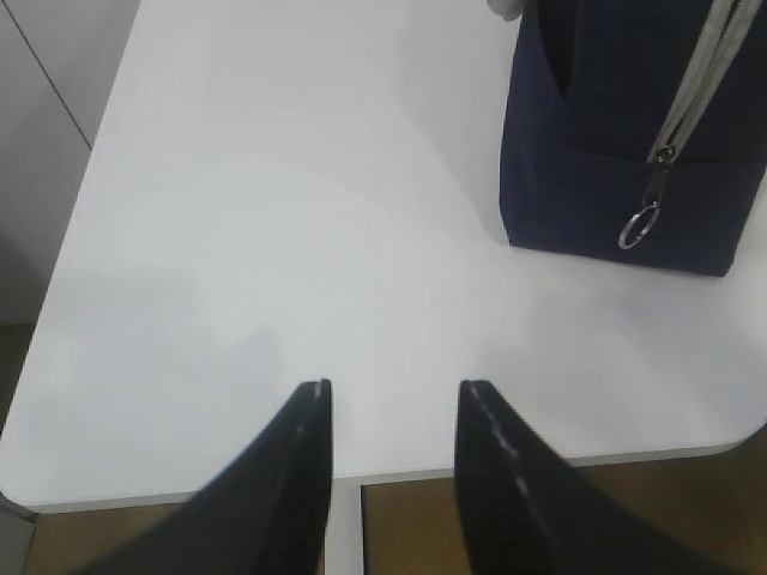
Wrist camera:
At what distance from the camera does the lunch bag located at <624, 132> appear? I need it in cm. Roughly is fine.
Answer: 32
How far left or right of the fingertips is the lunch bag located at <624, 132>? I need it in cm. Roughly is fine.
Answer: right 13
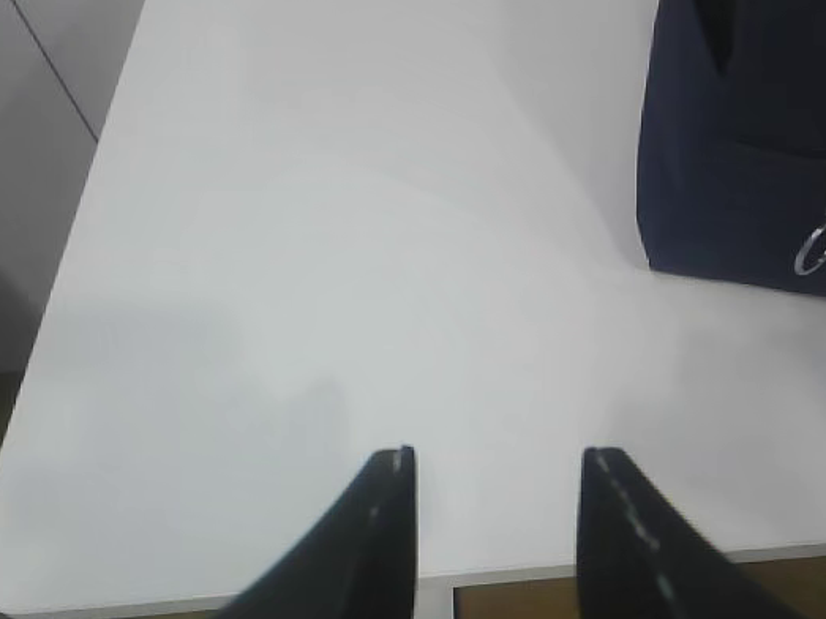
At what distance from the camera does the bag located at <784, 122> appear? I need it in cm. Roughly is fine.
Answer: 32
How far left or right of the fingertips is the bag located at <784, 122>? I need it in cm. Roughly is fine.
Answer: right 12
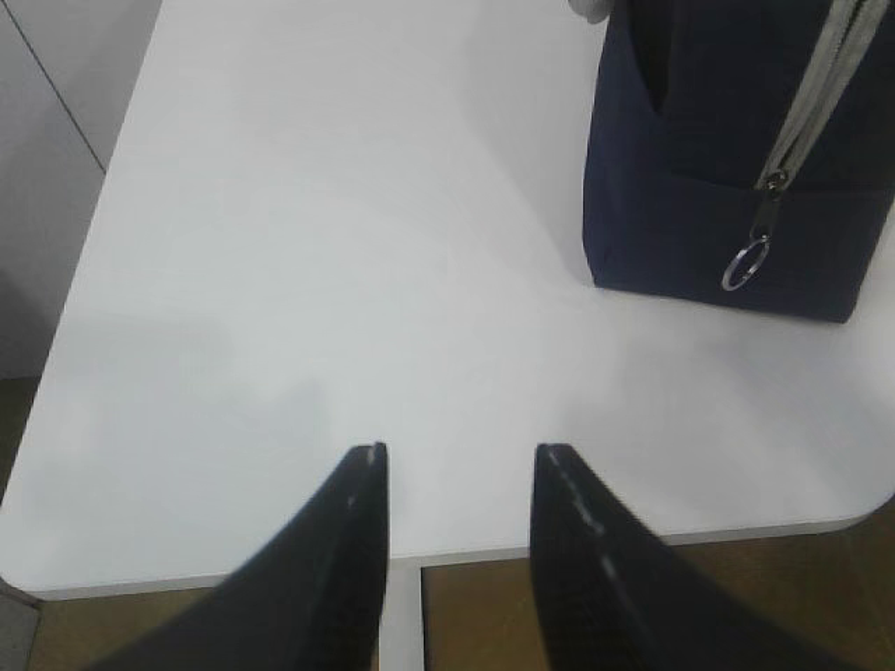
At what distance from the camera does the lunch bag located at <741, 155> appear? I need it in cm. Roughly is fine.
Answer: 32
How far left or right of the fingertips is the lunch bag located at <741, 155>? I need it in cm. Roughly is fine.
Answer: right 13
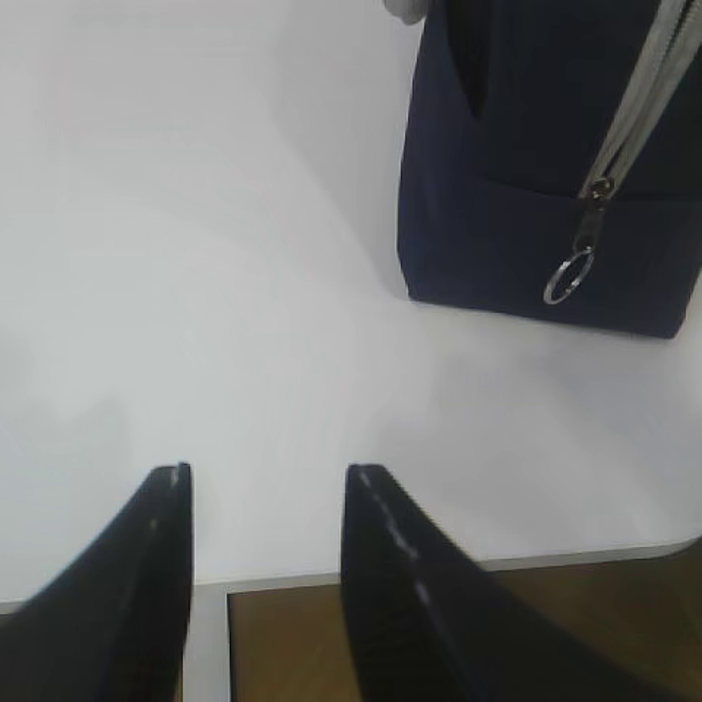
At what distance from the camera does the bag located at <547, 163> appear? I need it in cm. Roughly is fine.
Answer: 32
How far left or right of the fingertips is the bag located at <547, 163>? I need it in cm. Roughly is fine.
Answer: right 13
